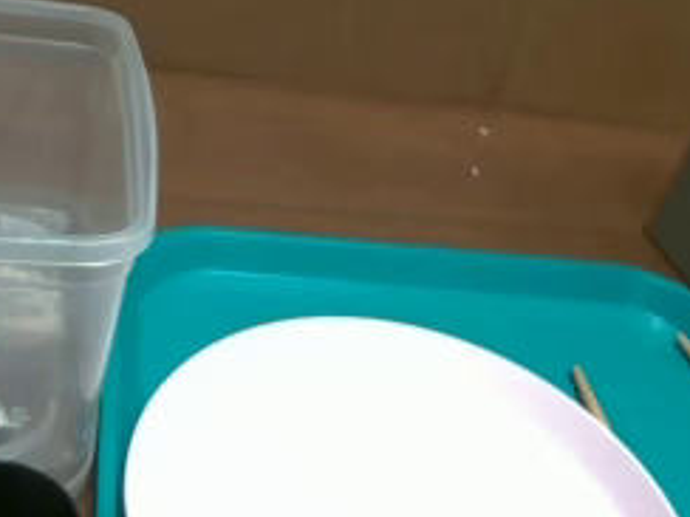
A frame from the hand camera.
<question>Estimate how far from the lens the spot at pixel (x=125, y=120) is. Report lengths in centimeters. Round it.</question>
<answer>30 cm, roughly.</answer>
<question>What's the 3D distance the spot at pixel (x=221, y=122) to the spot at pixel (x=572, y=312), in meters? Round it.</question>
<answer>It's about 0.24 m.</answer>
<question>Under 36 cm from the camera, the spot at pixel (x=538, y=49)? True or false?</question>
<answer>false</answer>
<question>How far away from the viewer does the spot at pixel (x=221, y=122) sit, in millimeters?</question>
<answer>558 mm, roughly.</answer>
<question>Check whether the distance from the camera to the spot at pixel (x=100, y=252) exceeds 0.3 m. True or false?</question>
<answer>false</answer>
